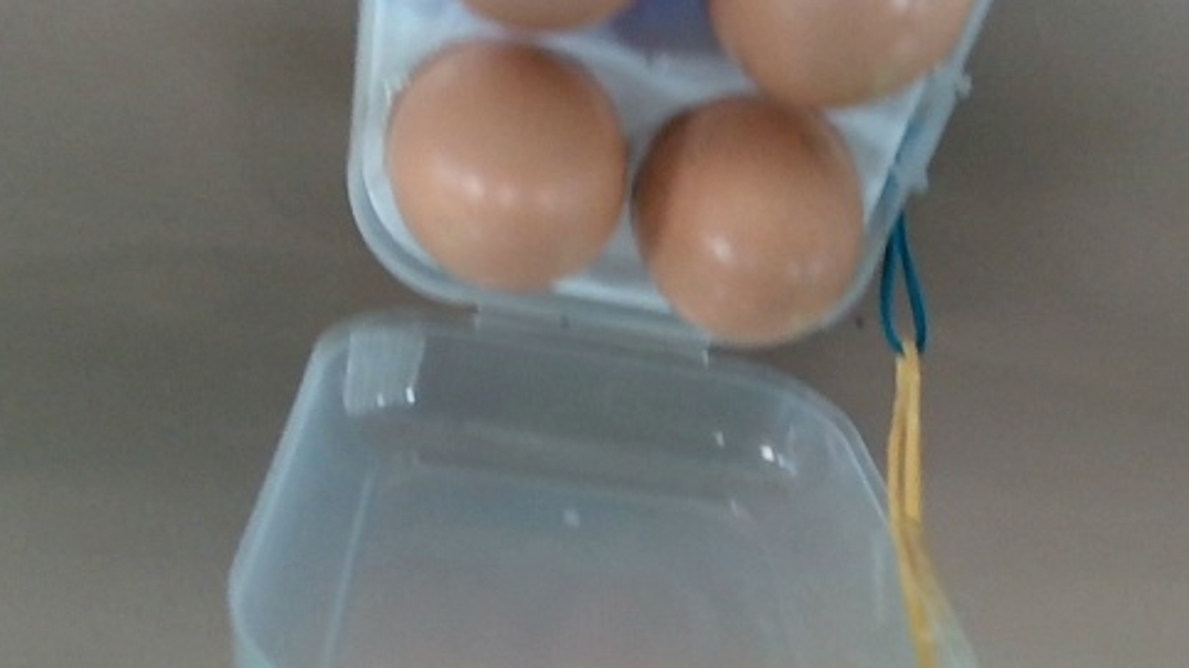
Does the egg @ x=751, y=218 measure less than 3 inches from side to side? Yes
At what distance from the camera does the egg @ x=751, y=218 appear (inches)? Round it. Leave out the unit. 7
